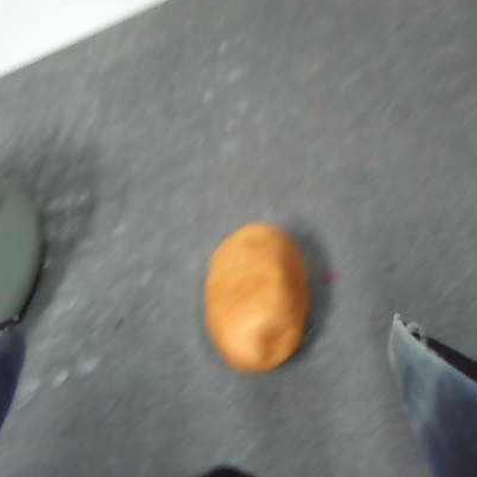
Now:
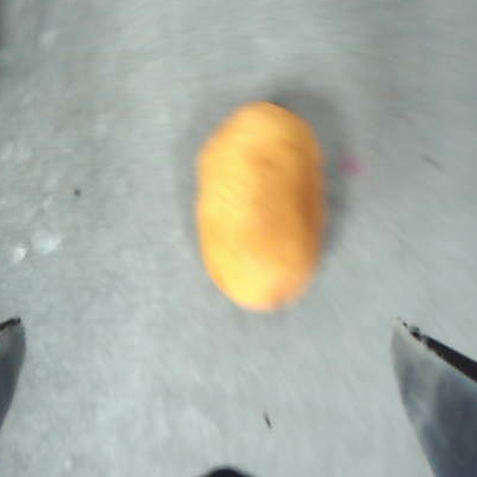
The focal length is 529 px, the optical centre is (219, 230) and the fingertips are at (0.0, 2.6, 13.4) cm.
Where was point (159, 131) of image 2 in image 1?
[188, 274]
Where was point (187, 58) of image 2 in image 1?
[215, 226]
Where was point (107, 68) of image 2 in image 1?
[158, 241]
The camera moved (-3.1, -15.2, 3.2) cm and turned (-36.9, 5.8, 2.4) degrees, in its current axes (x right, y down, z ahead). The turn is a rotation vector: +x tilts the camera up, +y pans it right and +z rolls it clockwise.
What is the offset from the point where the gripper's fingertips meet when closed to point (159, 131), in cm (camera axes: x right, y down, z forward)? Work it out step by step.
Same point in image 1: (188, 274)
Lens distortion: small
With the camera's turn undone = (188, 274) rotated by (36.9, -5.8, -2.4) degrees = (115, -102)
Disparity in y = -102 - 131 = -233 px
Pixels from centre = -102 - 230 = -332 px
Depth = (focal length * move down - pixels from centre * move ahead) / disparity = (529 * (-15.2) - (-332) * 3.2) / (-233) = (-8040.8 - (-1062.4)) / (-233) = -6978.4 / (-233) = 30.0 cm
Right of the camera = (x - centre x) * depth / focal length = (159 - 219) * 30.0 / 529 = -3.4 cm
Down from the camera = (y - centre y) * depth / focal length = (131 - 230) * 30.0 / 529 = -5.6 cm
From the fingertips = (right, down, depth) - fingertips = (-3.4, -5.6, 30.0) - (0.0, 2.6, 13.4) = (-3.4, -8.2, 16.6) cm
Between the fingers? no
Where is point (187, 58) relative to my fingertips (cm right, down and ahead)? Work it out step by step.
Same point in image 1: (215, 226)
Lens distortion: small
With the camera's turn undone = (215, 226) rotated by (36.9, -5.8, -2.4) degrees = (142, -174)
Disparity in y = -174 - 58 = -232 px
Pixels from centre = -174 - 230 = -404 px
Depth = (focal length * move down - pixels from centre * move ahead) / disparity = (529 * (-15.2) - (-404) * 3.2) / (-232) = (-8040.8 - (-1292.8)) / (-232) = -6748 / (-232) = 29.1 cm
Right of the camera = (x - centre x) * depth / focal length = (187 - 219) * 29.1 / 529 = -1.8 cm
Down from the camera = (y - centre y) * depth / focal length = (58 - 230) * 29.1 / 529 = -9.5 cm
From the fingertips = (right, down, depth) - fingertips = (-1.8, -9.5, 29.1) - (0.0, 2.6, 13.4) = (-1.8, -12.1, 15.7) cm
Between the fingers? no
